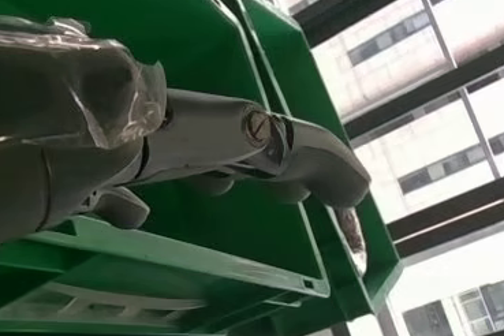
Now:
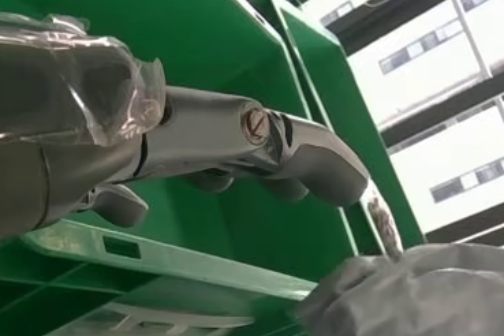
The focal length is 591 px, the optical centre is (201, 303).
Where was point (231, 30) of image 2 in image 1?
[188, 12]
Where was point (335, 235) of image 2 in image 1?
[291, 219]
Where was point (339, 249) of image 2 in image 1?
[295, 234]
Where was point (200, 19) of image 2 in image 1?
[155, 0]
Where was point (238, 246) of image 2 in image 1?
[195, 230]
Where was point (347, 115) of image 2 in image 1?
[309, 105]
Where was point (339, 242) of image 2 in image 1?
[295, 226]
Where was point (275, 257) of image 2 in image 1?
[232, 241]
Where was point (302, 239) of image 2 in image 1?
[259, 223]
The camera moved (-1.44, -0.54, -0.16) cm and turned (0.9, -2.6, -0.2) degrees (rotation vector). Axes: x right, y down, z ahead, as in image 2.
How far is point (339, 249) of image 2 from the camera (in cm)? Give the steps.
Same point in image 1: (295, 234)
Lens distortion: small
Corrected for the turn = (295, 234) rotated by (-0.9, 2.6, 0.2) degrees = (323, 243)
Parallax in x = 323 - 339 = -16 px
Pixels from centre = 323 - 201 = 122 px
Depth = (focal length * move right - pixels from centre * move ahead) / parallax = (591 * (-1.44) - 122 * (-0.16)) / (-16) = (-851.04 - (-19.52)) / (-16) = -831.52 / (-16) = 52.0 cm
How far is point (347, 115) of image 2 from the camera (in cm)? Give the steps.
Same point in image 1: (309, 105)
Lens distortion: small
Corrected for the turn = (309, 105) rotated by (-0.9, 2.6, 0.2) degrees = (337, 114)
Parallax in x = 337 - 347 = -10 px
Pixels from centre = 337 - 201 = 136 px
Depth = (focal length * move right - pixels from centre * move ahead) / parallax = (591 * (-1.44) - 136 * (-0.16)) / (-10) = (-851.04 - (-21.76)) / (-10) = -829.28 / (-10) = 82.9 cm
